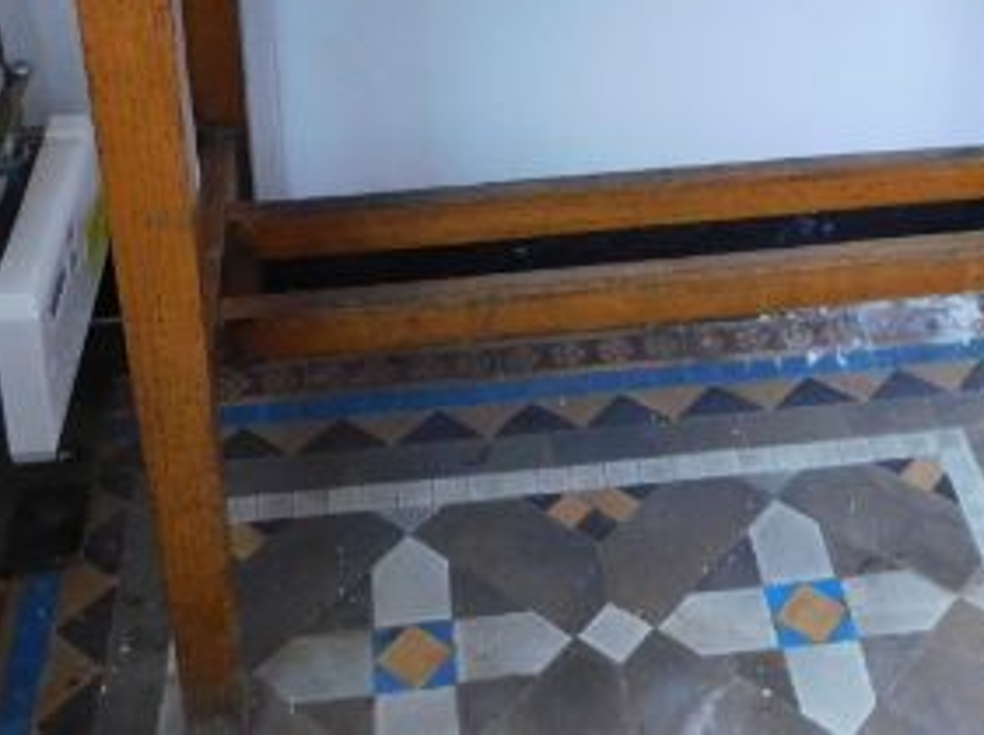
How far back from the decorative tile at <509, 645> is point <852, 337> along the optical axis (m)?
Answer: Roughly 0.35 m
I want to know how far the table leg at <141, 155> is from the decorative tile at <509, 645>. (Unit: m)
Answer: Roughly 0.52 m
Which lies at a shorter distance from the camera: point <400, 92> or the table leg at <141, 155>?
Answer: The table leg at <141, 155>
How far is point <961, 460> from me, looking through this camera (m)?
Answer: Roughly 2.23 m
